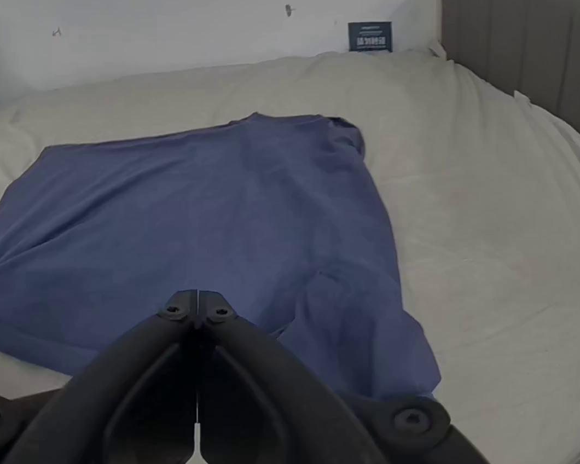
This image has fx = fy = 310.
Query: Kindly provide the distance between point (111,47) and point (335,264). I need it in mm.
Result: roughly 1210 mm
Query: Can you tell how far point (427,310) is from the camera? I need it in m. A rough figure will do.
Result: roughly 0.30 m
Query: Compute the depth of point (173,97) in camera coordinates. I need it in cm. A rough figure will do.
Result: roughly 74 cm
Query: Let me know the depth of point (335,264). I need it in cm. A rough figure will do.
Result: roughly 33 cm
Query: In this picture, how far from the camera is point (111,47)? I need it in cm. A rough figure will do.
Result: roughly 93 cm
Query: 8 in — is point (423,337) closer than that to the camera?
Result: no
